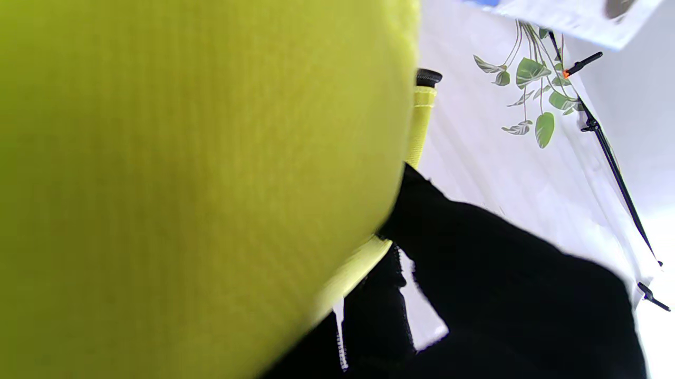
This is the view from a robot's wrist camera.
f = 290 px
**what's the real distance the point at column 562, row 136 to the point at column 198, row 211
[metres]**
approx 1.033 meters

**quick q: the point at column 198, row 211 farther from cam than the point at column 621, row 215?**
No.

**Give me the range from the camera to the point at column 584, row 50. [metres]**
About 0.784 meters from the camera.

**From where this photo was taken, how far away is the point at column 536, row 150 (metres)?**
Roughly 0.759 meters.

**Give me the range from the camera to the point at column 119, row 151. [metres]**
Around 0.054 meters.

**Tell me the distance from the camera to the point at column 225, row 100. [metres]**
0.062 meters, roughly.

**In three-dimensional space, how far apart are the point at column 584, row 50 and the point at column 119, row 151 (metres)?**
Around 1.117 meters.

